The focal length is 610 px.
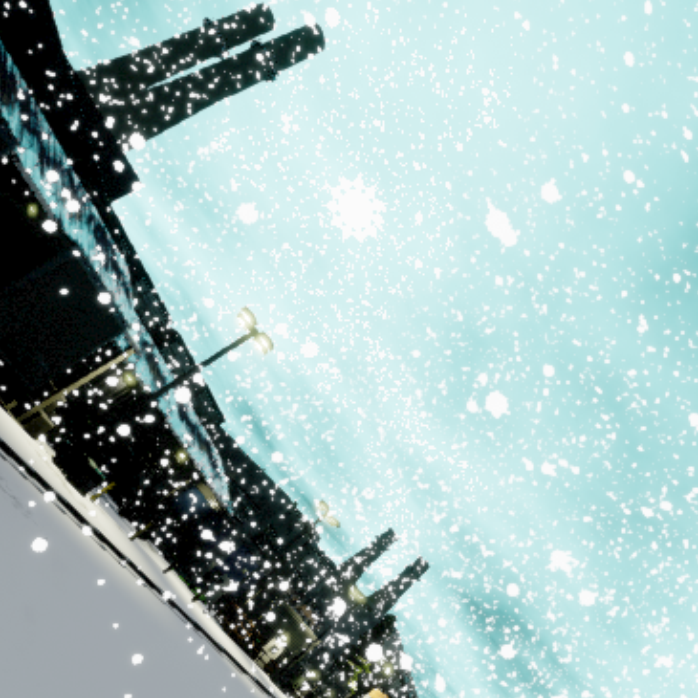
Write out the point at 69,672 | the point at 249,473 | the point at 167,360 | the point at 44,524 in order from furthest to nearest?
the point at 249,473, the point at 167,360, the point at 44,524, the point at 69,672

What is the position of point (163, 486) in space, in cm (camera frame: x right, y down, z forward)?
(-1518, 1191, 5162)

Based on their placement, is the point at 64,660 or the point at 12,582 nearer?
the point at 64,660

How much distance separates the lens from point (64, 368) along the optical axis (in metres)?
16.3

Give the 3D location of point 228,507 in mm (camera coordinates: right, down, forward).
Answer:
(-9472, 13128, 49034)

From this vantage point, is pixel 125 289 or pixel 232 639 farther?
pixel 232 639

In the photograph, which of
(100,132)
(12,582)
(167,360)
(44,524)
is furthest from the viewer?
(167,360)

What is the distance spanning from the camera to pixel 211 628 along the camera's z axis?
33.5m

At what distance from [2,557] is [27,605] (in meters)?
1.26

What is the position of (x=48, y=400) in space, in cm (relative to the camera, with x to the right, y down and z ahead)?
(-1259, 251, 2749)

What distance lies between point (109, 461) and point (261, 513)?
45.4ft

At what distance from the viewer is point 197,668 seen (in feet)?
67.2

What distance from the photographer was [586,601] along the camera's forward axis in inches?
252

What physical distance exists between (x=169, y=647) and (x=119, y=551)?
18.0 feet

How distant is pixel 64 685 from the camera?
8518 mm

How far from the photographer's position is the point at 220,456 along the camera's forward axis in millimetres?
54808

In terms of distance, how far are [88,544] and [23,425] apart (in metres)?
9.34

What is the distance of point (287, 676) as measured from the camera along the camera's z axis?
158 feet

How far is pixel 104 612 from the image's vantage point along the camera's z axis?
1428 centimetres

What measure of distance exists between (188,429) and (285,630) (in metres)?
20.0

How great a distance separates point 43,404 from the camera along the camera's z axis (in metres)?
27.4

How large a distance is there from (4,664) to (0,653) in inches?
8.3
